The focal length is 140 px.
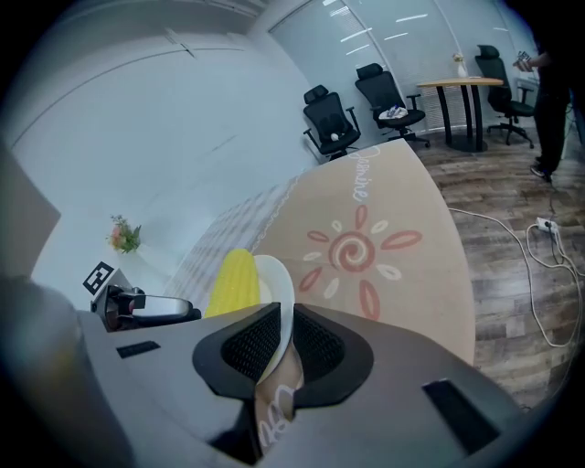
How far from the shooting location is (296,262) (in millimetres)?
149

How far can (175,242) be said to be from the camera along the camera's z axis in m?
0.62

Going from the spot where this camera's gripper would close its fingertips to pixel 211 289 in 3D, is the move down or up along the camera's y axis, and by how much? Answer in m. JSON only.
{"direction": "down", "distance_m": 0.048}

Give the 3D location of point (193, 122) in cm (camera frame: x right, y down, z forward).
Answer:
(-64.9, -75.0, 65.2)

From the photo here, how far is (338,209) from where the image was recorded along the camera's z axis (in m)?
0.17

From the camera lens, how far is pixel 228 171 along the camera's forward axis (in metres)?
0.86

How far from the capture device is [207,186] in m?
0.76

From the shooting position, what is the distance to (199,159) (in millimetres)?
711

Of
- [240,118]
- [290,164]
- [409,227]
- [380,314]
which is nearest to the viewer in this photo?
[380,314]

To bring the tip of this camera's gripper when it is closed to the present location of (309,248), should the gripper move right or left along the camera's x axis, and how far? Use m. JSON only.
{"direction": "right", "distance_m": 0.028}

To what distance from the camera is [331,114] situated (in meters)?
1.43

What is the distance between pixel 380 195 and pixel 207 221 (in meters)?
0.86

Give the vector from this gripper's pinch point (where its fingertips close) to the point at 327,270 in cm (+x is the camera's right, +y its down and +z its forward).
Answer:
(4.1, -2.0, 1.4)

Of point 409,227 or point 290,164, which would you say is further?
point 290,164

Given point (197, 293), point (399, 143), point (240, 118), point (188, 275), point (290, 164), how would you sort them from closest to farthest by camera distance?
point (399, 143) < point (197, 293) < point (188, 275) < point (240, 118) < point (290, 164)

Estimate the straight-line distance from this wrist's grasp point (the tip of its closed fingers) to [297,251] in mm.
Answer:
64

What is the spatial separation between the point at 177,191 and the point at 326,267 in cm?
87.4

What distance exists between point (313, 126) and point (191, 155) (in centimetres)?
187.2

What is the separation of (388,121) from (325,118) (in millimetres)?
795

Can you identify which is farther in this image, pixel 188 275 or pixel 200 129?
pixel 200 129

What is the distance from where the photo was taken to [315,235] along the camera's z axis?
159 mm

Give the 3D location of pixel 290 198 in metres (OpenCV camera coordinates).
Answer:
(-0.001, -0.070, 0.269)

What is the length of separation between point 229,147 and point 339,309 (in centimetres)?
114.1

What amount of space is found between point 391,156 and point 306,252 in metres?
0.20

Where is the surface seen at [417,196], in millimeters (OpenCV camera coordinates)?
(128, -38, 108)

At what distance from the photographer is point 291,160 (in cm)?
137.3
